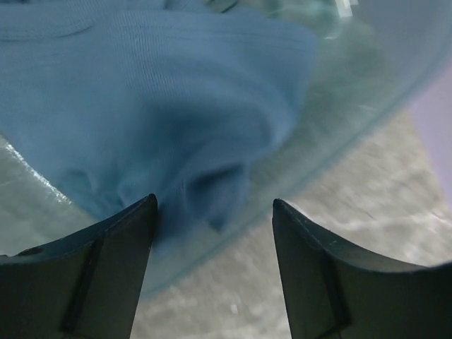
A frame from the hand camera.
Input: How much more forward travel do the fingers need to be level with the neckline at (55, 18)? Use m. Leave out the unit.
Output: 0.092
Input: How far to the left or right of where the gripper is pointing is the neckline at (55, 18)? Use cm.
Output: left by 9.7
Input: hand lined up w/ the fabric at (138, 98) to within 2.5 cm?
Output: No
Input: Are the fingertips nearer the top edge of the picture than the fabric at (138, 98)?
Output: No
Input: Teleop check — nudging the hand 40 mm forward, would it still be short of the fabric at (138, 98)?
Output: Yes
